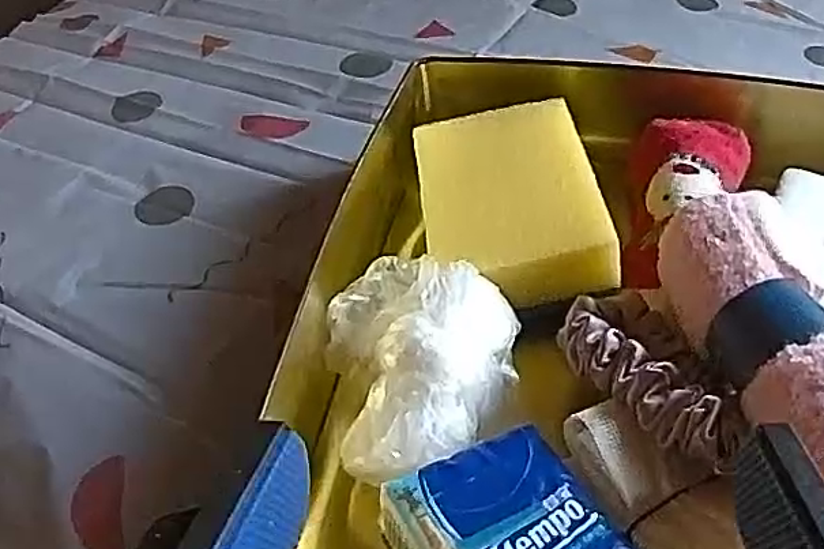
If a text caption were centered exactly between the scrunchie near (648, 384) and the yellow sponge near (519, 194), on which side of the caption would the scrunchie near (648, 384) be: left or right? -> Right.
If the gold tin near (680, 89) slid sideways at a constant speed, which way, left or right, would get it out of the photo later? -> Left.
